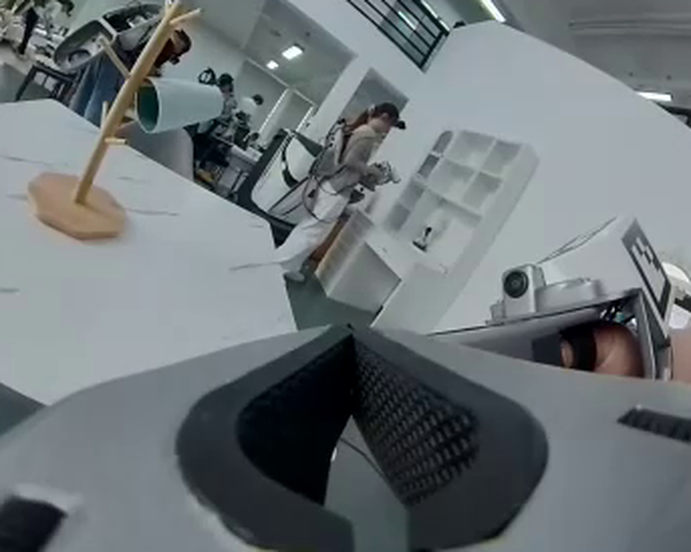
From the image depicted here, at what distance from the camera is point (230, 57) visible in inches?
161.77

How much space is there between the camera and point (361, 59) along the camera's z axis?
10.496ft

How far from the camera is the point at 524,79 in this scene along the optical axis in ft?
7.083

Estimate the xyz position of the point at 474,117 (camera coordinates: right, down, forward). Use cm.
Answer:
(128.5, -147.9, 254.2)

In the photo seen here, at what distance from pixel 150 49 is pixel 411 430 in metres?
0.471

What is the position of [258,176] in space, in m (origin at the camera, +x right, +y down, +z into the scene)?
(-0.957, -1.048, 3.119)

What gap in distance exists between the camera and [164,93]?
320mm

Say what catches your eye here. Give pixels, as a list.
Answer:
- tree (115, 131)

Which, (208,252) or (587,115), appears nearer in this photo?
(208,252)

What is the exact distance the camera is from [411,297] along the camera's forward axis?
2.193m

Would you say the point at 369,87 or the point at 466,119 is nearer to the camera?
the point at 466,119

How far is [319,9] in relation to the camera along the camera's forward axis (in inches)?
106.50

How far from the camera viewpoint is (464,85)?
2.737 meters

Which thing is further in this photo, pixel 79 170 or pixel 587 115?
pixel 587 115

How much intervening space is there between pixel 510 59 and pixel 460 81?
0.630 metres

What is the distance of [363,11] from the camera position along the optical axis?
2.888 m

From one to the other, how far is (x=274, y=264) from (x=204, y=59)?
17.585 feet

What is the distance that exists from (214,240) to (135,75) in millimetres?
350
